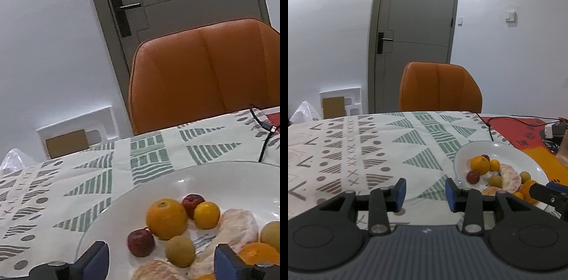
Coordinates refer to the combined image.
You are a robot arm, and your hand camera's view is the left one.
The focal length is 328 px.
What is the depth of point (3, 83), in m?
1.67
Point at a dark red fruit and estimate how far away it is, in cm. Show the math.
Location: (141, 242)
Endpoints: (128, 247), (154, 239)
Span in pixels = √((154 − 128)² + (247 − 239)²) = 27 px
Actual span ≈ 2.5 cm
Depth = focal length × actual span / span in pixels = 328 × 2.5 / 27 = 30.4 cm
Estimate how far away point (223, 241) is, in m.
0.26
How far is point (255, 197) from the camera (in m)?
0.29
